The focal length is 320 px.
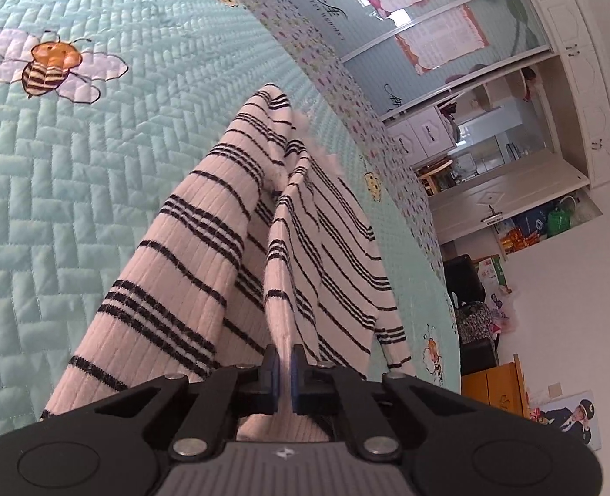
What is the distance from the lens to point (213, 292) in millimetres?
215

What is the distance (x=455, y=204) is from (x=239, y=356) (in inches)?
128.48

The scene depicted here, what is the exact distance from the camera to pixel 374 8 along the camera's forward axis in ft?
5.769

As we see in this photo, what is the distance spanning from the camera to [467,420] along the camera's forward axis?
63mm

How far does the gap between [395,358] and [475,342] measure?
1189 millimetres

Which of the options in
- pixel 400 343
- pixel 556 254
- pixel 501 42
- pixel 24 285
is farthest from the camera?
pixel 556 254

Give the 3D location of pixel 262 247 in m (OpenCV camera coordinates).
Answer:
(-0.039, -0.001, 0.297)

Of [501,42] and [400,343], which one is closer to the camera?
[400,343]

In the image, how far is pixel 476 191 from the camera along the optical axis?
9.749 feet

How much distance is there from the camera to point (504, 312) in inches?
75.99

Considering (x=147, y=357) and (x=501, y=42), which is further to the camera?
(x=501, y=42)

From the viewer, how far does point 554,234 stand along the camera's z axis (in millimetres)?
2202

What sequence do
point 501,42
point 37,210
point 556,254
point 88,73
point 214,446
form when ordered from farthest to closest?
1. point 556,254
2. point 501,42
3. point 88,73
4. point 37,210
5. point 214,446

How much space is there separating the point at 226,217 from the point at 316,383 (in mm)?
178

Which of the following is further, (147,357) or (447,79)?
(447,79)

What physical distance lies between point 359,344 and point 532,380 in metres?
1.938

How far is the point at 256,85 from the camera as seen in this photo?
0.475 meters

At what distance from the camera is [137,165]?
23.0 cm

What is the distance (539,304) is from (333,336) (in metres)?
2.308

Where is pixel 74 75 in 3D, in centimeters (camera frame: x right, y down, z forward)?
(-19.5, -15.6, 19.8)

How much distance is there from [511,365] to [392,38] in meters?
2.160

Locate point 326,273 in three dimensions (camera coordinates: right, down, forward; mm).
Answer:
(27, 31, 395)

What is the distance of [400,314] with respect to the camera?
23.93 inches
